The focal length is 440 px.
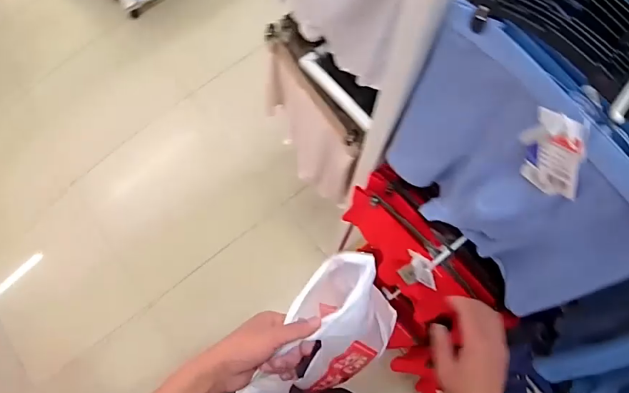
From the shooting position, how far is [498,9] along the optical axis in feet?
1.078

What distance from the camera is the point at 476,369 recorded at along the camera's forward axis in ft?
1.379

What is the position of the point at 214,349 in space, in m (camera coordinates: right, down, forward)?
(-0.098, 0.155, 0.418)

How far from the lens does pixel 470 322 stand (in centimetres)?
45.7

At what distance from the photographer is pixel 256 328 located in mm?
449

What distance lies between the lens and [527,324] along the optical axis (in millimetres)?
613

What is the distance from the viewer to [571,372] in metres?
0.546

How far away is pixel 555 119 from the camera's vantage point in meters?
0.338

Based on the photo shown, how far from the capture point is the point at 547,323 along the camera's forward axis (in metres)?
0.599

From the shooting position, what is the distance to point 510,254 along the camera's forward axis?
52.4 cm
